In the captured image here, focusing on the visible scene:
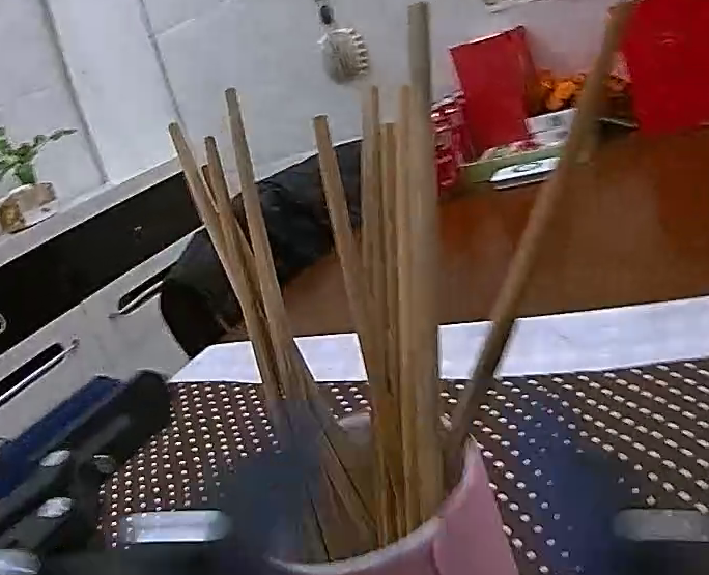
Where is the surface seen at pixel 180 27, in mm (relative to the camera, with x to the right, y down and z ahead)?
(-427, -611, 1404)

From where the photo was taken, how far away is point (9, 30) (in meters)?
1.43

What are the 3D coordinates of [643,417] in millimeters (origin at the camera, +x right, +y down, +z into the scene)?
(155, 73, 318)

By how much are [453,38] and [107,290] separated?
886mm

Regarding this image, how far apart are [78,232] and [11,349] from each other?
29.7 cm

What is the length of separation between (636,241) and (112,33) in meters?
1.43

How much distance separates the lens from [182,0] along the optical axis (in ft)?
4.48

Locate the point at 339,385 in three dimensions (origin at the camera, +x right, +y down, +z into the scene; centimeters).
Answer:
(-1.2, 7.4, 47.7)

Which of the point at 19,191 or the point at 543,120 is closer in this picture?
the point at 543,120

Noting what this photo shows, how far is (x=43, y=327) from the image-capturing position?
1178 mm

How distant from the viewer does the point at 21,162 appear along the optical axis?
1335 mm

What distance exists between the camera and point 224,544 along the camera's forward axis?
9.0cm

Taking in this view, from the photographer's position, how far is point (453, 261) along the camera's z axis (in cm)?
64.6

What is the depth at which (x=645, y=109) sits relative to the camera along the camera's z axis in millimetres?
858

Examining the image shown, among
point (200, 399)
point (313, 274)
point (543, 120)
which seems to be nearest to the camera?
point (200, 399)

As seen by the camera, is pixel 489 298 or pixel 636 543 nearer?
pixel 636 543

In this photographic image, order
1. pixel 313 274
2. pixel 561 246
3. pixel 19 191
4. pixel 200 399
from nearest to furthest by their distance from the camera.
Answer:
1. pixel 200 399
2. pixel 561 246
3. pixel 313 274
4. pixel 19 191

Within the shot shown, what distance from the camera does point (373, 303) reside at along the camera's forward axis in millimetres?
216

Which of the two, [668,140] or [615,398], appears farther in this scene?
[668,140]

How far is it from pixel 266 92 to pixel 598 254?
40.09 inches

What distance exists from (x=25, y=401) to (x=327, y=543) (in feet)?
3.73

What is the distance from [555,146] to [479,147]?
0.18 meters

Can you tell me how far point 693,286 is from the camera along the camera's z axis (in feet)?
1.38
